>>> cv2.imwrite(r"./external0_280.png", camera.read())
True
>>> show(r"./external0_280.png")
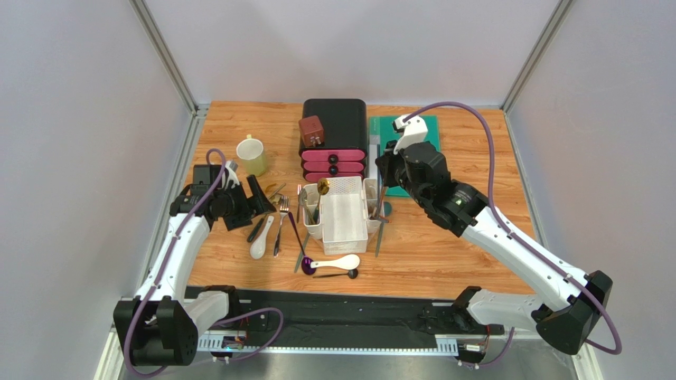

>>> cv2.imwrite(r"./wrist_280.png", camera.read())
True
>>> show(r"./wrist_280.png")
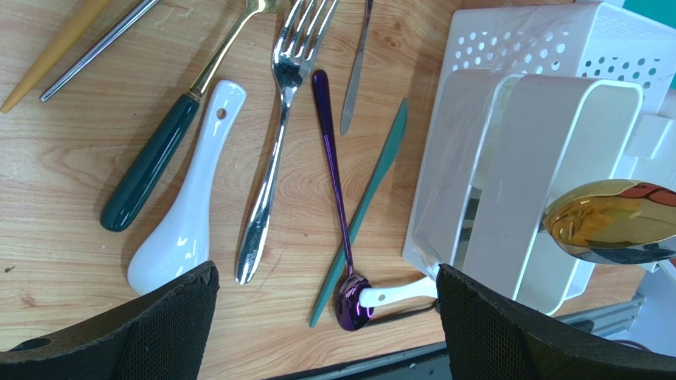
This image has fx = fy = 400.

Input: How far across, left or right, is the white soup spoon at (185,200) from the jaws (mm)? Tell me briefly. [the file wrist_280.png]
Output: Roughly 81 mm to the left.
